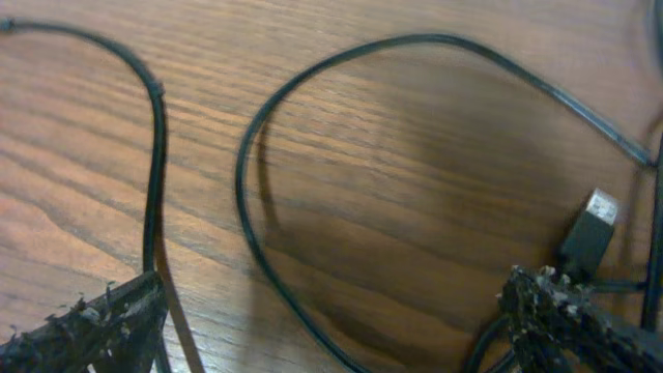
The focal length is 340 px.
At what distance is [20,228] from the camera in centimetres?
15.2

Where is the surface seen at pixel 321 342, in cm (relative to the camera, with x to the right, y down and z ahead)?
(-0.3, 6.4, 13.6)

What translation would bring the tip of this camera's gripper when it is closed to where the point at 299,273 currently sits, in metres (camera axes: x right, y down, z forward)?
(-0.012, 0.003, 0.051)

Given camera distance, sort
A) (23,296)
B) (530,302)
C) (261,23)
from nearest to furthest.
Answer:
(530,302)
(23,296)
(261,23)

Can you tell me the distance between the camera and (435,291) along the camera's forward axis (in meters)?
0.143

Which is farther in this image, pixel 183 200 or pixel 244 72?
pixel 244 72

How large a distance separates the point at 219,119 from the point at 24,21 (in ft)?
0.452

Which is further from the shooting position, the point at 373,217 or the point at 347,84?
the point at 347,84

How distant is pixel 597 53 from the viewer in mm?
189

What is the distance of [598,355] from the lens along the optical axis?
6.3cm

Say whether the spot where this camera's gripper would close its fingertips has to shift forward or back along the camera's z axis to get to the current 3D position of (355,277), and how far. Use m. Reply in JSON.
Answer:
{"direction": "forward", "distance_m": 0.051}

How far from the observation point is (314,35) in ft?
0.628

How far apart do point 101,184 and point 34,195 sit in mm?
31

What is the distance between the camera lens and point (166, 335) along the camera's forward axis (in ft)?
0.449

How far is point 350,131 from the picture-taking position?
0.170 m

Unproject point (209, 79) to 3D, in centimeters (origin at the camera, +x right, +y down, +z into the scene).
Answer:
(-6.4, -5.7, 18.1)

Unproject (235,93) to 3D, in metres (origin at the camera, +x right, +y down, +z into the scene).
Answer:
(-0.049, -0.048, 0.177)

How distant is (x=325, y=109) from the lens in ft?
0.572

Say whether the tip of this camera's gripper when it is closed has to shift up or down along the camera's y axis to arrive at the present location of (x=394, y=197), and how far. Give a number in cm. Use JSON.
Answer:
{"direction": "up", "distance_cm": 2.9}

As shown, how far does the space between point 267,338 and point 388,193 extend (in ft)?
0.270

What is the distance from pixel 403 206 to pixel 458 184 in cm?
2.9

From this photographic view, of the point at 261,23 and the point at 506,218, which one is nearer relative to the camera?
the point at 506,218

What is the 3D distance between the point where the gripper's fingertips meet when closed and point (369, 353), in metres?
0.055

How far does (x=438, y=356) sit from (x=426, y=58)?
149mm

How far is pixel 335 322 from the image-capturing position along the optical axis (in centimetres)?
13.9

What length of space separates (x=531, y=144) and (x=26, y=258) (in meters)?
0.243

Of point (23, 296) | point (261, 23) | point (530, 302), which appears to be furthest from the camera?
point (261, 23)
